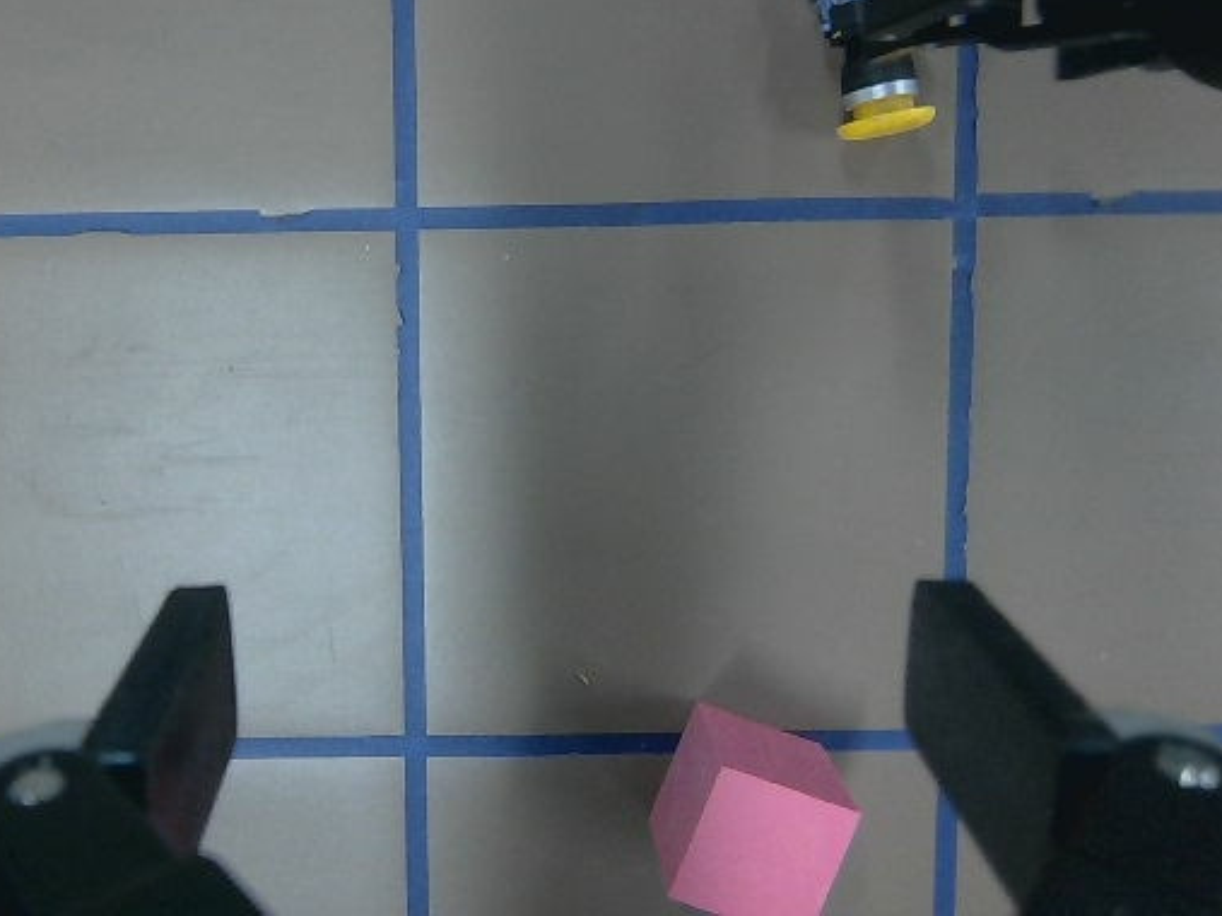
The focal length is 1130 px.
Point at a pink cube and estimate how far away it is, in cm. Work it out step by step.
Pixel: (753, 820)
Edge pixels: (662, 791), (841, 856)
Span in the image = √((841 − 662)² + (856 − 791)²) = 190 px
Physical span ≈ 7.7 cm
Distance from the camera = focal length × physical span ÷ span in the image = 1130 × 7.7 ÷ 190 = 45.8 cm
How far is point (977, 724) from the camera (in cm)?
12.3
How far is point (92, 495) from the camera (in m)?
0.502
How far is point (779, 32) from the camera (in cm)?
47.8
